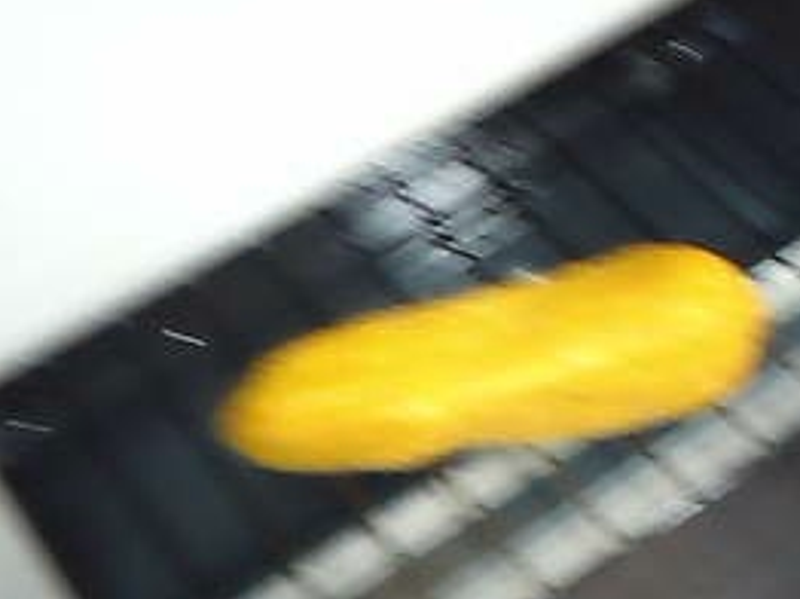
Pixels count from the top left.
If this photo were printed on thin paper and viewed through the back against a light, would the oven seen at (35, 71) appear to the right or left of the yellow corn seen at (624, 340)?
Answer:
Right
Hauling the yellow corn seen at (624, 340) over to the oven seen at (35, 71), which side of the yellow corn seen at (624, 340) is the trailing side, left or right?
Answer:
Right
